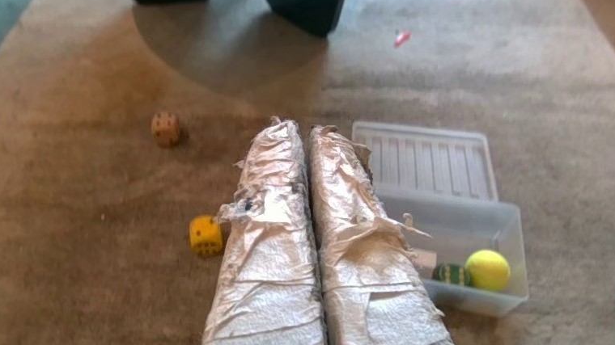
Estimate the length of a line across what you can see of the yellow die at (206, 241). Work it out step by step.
Physical span: about 6.8 cm
Endpoints: (203, 215), (208, 256)
Span in the image = sqrt((208 - 203)^2 + (256 - 215)^2) = 41 px
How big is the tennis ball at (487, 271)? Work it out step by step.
Physical span: about 6.0 cm
Endpoints: (483, 289), (492, 251)
Span in the image = sqrt((492 - 483)^2 + (289 - 251)^2) = 39 px
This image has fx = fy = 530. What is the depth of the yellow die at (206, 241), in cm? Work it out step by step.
Depth = focal length * physical span / span in the image = 530 * 6.8 / 41 = 87.9 cm
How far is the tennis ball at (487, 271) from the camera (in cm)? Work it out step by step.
Depth = focal length * physical span / span in the image = 530 * 6.0 / 39 = 81.5 cm
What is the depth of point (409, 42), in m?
1.281
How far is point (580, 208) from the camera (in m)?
0.946
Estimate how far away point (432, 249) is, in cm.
88.2
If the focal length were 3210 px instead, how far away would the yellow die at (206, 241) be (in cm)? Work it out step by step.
Depth = focal length * physical span / span in the image = 3210 * 6.8 / 41 = 532.4 cm
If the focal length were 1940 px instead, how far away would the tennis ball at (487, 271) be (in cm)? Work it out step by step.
Depth = focal length * physical span / span in the image = 1940 * 6.0 / 39 = 298.5 cm
